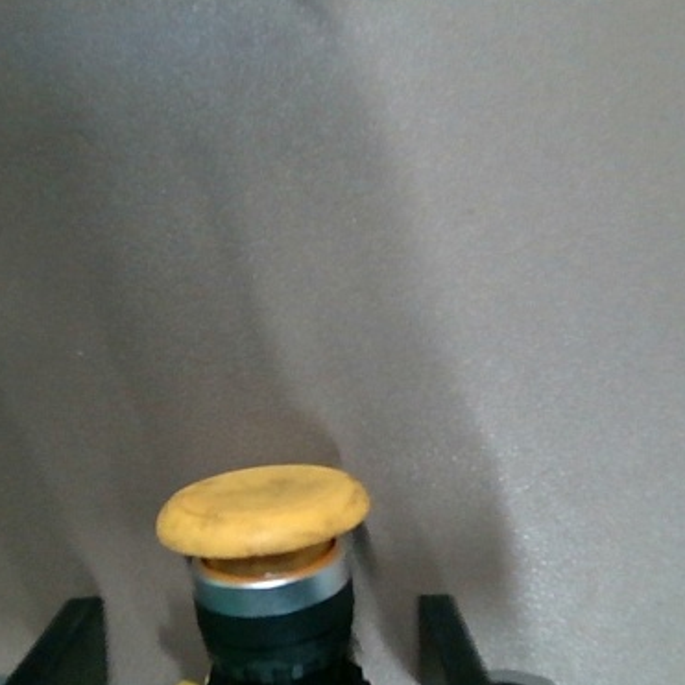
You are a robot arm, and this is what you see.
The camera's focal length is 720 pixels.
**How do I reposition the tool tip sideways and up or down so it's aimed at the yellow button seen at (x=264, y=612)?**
right 0.3 cm, then up 2.3 cm

